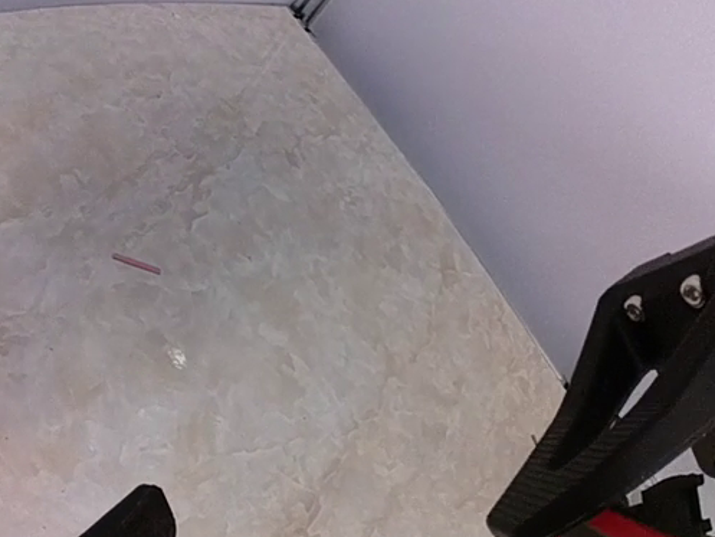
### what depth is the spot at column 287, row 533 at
296 millimetres

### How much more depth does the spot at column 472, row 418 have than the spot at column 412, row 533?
105 millimetres

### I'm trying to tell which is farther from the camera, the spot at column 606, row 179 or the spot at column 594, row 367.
The spot at column 606, row 179

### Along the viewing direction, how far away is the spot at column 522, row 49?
556 millimetres

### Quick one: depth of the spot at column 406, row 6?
623 millimetres

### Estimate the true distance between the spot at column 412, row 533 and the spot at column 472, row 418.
139 millimetres

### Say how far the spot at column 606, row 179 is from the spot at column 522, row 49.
186 millimetres

